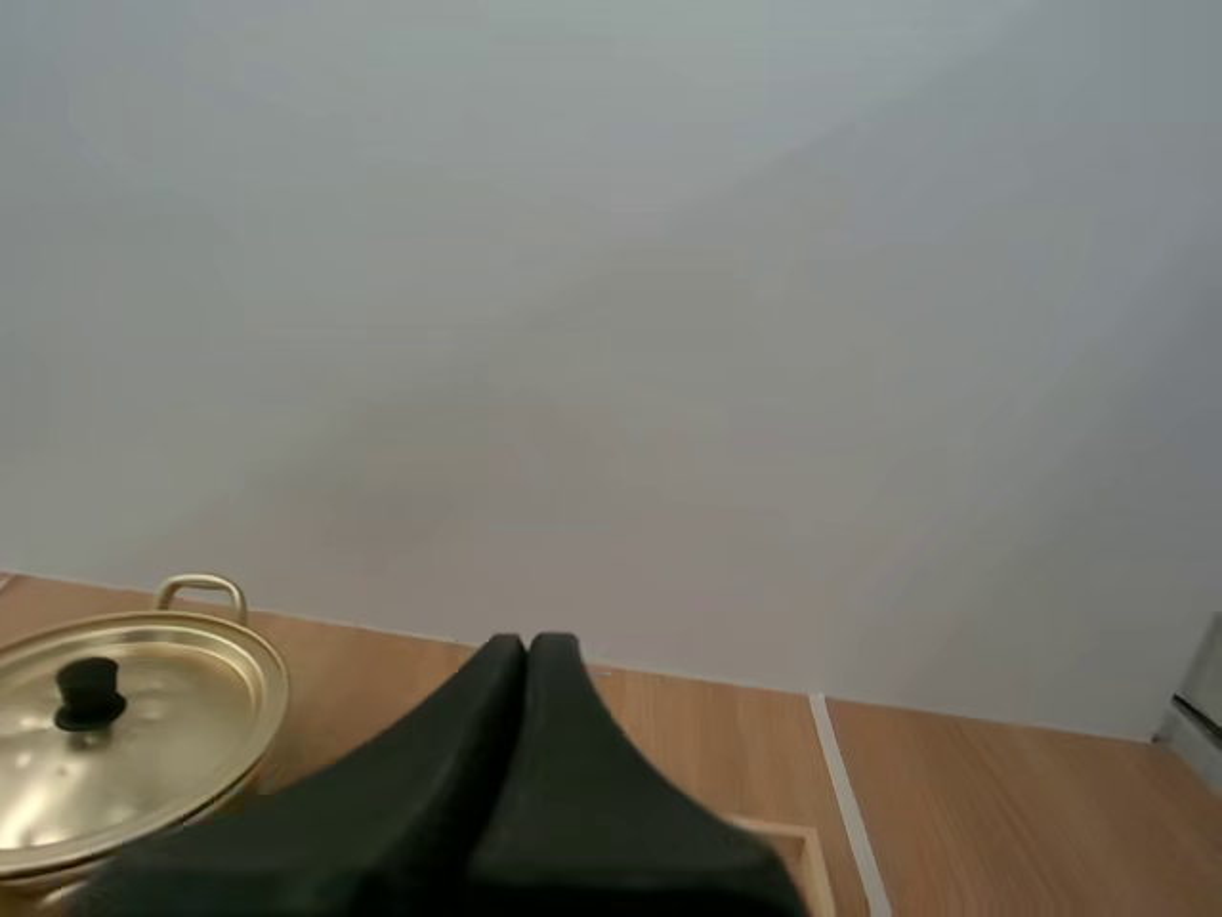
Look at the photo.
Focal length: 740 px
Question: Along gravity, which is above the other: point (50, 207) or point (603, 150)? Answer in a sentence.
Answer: The one that's higher is point (603, 150).

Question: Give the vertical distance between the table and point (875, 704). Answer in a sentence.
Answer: Relative to the table, the height of point (875, 704) is 0.0 centimeters.

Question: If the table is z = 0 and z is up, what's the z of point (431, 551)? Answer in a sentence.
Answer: Relative to the table, the height of point (431, 551) is 7.4 centimeters.

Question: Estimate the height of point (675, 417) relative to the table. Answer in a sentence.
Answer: Relative to the table, the height of point (675, 417) is 20.2 centimeters.

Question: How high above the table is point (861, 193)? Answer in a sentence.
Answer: Point (861, 193) is 35.4 centimeters above the table.

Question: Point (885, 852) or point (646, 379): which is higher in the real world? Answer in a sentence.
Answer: The one that's higher is point (646, 379).

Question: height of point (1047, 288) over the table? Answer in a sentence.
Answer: Relative to the table, the height of point (1047, 288) is 31.7 centimeters.

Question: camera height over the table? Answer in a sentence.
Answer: The camera is 34.4 centimeters above the table.

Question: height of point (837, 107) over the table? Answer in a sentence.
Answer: Measured up from the table, point (837, 107) is at 39.7 centimeters.

